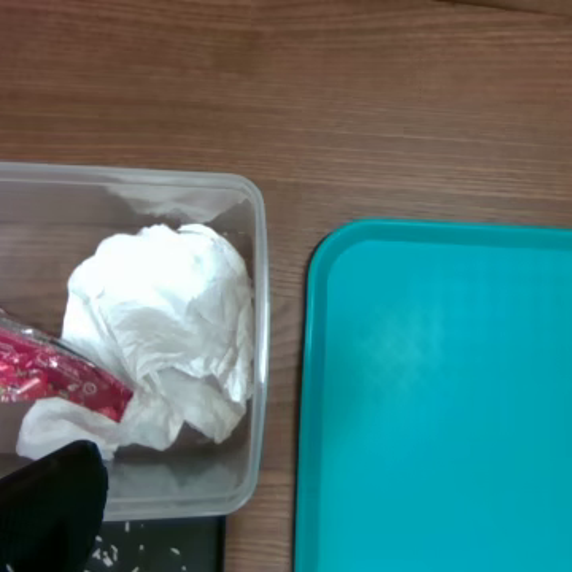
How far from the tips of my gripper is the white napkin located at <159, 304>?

28.4 centimeters in a straight line.

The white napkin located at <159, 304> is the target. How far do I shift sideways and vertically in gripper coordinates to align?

It's 13.1 centimeters left and 9.0 centimeters down in the gripper's frame.

